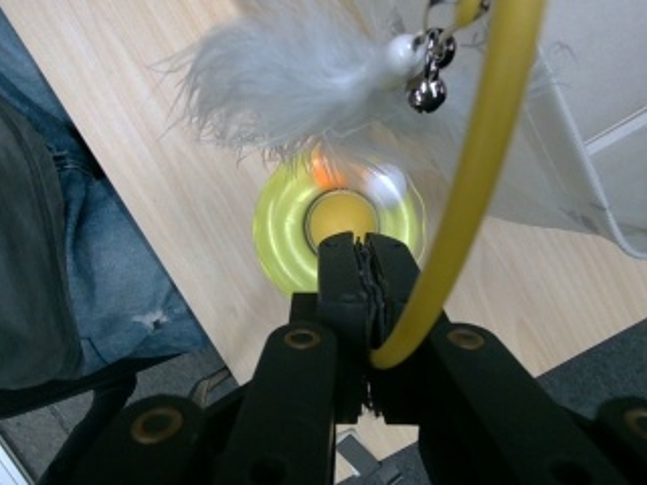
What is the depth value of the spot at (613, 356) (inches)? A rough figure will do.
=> 42
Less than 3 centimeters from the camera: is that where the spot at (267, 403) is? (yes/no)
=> No.
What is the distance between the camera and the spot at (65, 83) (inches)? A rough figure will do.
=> 14
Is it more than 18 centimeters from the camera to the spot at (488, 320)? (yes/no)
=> Yes.
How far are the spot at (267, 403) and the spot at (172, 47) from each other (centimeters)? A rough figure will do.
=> 37
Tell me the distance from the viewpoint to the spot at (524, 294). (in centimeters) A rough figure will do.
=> 40
